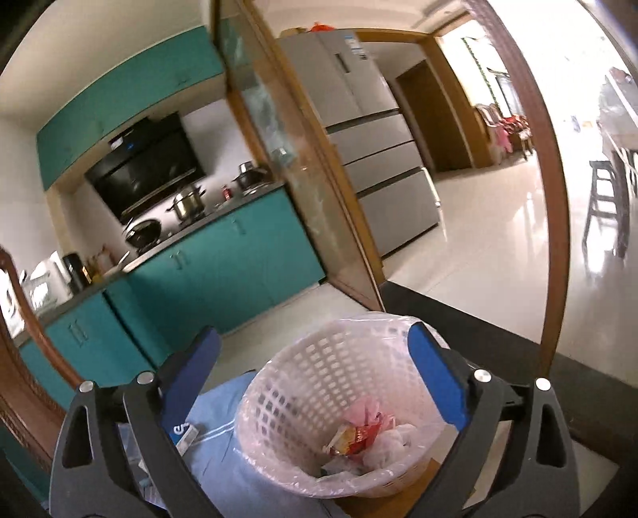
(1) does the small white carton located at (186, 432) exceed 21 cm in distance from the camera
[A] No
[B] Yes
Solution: B
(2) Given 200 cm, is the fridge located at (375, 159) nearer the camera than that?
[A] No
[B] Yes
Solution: B
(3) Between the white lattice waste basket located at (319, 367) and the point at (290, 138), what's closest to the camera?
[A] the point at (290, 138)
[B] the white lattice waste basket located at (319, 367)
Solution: B
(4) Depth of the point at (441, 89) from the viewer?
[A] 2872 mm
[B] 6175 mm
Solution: A
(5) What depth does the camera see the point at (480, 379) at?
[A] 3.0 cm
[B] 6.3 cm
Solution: B
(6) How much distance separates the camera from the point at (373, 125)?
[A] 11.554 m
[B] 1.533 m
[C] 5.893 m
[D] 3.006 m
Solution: B
